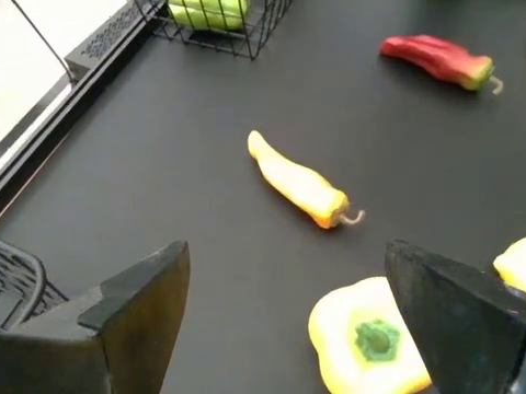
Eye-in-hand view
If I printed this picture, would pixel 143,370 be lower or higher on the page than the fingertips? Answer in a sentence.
Pixel 143,370 is lower in the picture.
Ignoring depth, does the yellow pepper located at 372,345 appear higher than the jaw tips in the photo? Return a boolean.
False.
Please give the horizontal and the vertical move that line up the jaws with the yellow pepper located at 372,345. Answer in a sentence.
To point right at the yellow pepper located at 372,345, I need to shift 5.9 centimetres to the right and 9.6 centimetres down.
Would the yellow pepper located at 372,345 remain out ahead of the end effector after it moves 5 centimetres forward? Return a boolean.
true
